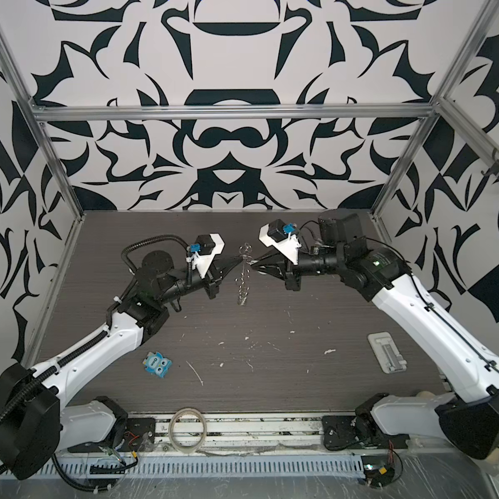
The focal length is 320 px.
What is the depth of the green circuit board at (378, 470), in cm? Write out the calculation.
Actual size ≈ 6.8 cm
Opposite edges: (363, 470), (394, 470)
Apparent size = 394 - 363 = 31 px
Depth = focal length * actual size / apparent size = 320 * 6.8 / 31 = 70.2 cm
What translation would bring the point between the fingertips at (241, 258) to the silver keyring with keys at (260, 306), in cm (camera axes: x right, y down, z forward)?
8.1, 16.3, 27.6
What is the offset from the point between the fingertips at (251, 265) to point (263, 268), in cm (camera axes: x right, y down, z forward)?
2.3, 0.6, -0.9
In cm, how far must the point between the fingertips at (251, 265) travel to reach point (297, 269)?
10.7
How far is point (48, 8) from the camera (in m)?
0.754
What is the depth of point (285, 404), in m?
0.803
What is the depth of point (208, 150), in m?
1.068
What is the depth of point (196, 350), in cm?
89.2
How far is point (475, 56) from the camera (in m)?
0.813
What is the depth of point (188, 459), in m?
0.725
